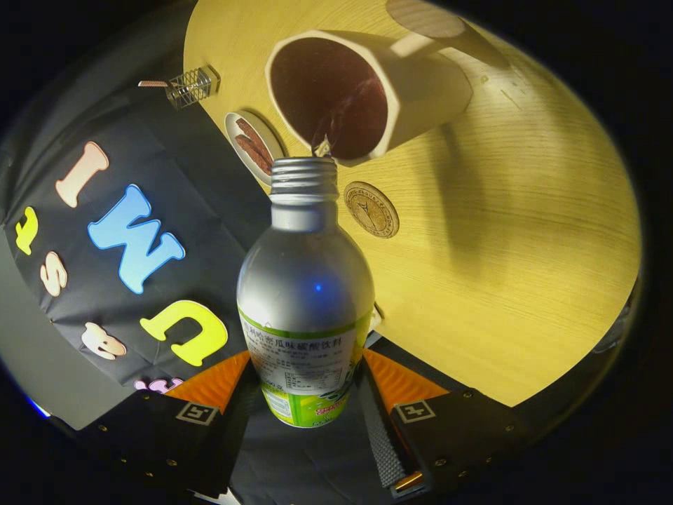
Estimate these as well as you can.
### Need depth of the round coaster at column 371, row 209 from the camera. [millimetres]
306 millimetres

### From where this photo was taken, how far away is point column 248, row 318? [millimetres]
84 millimetres

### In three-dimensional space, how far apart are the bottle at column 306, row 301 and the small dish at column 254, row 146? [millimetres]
429 millimetres

